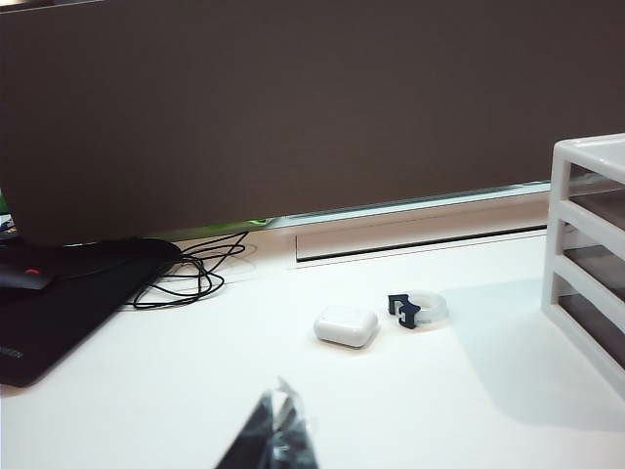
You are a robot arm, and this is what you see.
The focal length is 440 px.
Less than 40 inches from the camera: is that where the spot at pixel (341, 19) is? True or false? true
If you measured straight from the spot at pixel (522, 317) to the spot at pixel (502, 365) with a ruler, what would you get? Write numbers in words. three inches
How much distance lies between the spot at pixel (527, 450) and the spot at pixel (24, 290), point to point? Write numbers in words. twenty-two inches
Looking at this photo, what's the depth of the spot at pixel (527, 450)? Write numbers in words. eleven inches
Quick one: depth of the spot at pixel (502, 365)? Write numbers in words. fourteen inches
